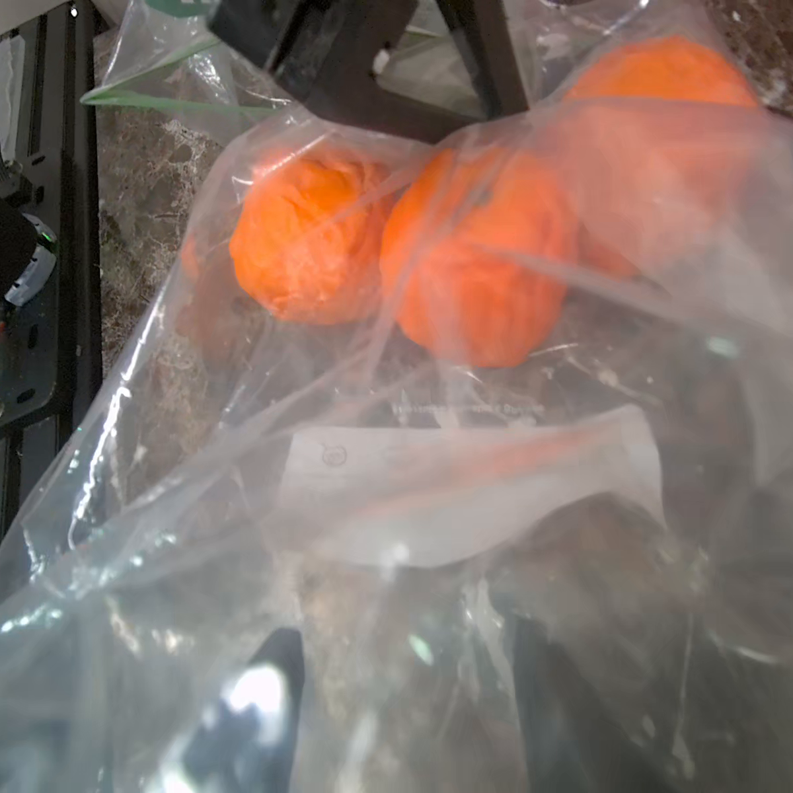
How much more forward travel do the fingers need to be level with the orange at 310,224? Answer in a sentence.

I'd say 0.118 m.

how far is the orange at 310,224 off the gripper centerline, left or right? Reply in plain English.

0.039 m to the left to line up with the orange at 310,224.

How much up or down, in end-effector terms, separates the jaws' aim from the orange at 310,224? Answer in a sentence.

Offset is 0.066 m up.

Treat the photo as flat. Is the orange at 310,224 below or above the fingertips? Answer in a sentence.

The orange at 310,224 appears above the fingertips in the photo.

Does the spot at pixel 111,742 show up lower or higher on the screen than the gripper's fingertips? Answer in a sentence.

In the 2D image, the spot at pixel 111,742 appears lower than the gripper's fingertips.

